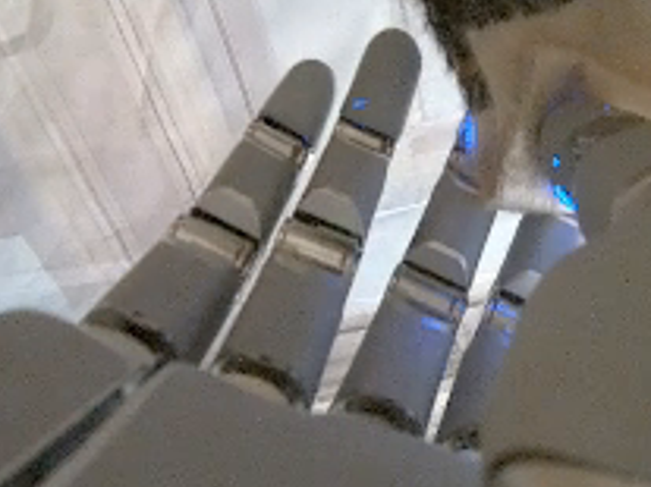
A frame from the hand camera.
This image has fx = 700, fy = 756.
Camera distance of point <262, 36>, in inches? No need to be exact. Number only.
16
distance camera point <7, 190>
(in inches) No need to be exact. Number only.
18
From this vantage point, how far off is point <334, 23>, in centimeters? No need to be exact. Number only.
39
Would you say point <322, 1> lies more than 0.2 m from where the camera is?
Yes
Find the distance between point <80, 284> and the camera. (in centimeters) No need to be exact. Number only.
51
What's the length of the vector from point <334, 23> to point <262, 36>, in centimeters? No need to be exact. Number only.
4
